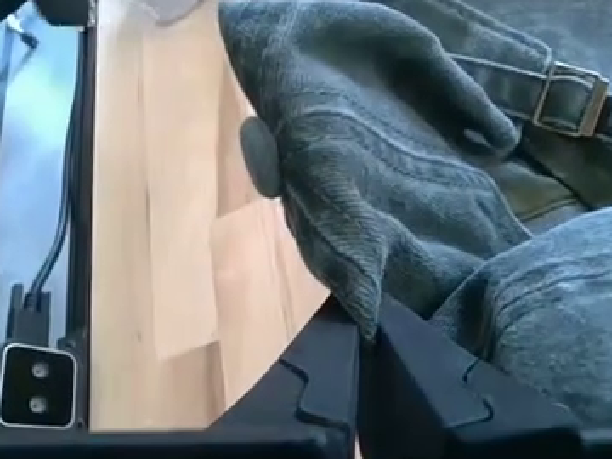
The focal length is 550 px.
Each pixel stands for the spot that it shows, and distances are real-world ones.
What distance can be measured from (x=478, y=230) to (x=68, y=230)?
0.318 metres

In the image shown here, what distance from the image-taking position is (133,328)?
0.319m

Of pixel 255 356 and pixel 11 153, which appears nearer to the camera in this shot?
pixel 255 356

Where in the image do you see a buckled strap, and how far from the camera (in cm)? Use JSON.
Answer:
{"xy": [577, 90], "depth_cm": 16.7}

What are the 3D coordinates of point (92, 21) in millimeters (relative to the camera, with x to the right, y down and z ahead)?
(-182, -177, 466)

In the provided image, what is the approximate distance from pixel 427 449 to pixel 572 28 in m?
0.171

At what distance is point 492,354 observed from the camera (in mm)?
112

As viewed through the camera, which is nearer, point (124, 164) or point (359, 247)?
point (359, 247)

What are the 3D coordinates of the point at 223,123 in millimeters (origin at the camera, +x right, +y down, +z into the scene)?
(-51, -66, 343)

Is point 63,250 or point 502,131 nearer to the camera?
point 502,131

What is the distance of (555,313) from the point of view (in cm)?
11.2

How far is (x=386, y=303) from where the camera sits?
0.318 feet

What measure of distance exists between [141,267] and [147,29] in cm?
20.3

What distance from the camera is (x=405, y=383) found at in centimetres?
7.3

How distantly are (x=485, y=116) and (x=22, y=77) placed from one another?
2653 millimetres

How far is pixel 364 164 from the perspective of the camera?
0.382 feet

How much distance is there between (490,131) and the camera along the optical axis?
15.6cm

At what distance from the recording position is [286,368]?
7.2cm
